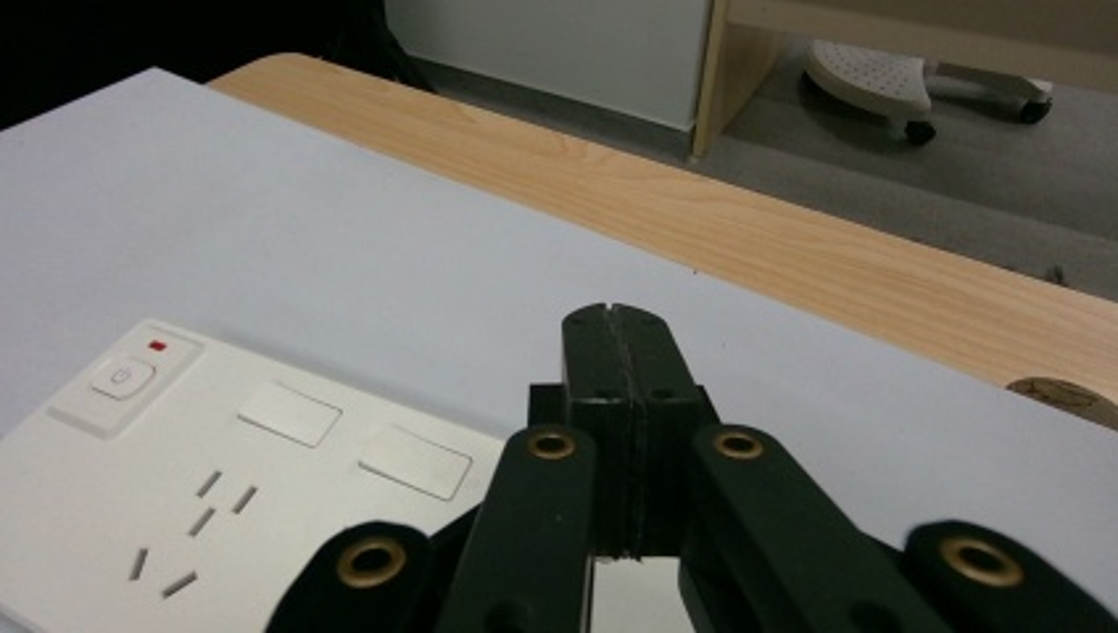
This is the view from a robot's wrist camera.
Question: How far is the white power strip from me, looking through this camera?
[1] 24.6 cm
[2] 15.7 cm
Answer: 2

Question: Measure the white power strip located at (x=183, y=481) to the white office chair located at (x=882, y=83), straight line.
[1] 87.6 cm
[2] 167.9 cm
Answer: 2

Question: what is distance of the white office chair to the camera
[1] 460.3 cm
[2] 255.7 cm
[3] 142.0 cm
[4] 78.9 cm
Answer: 3

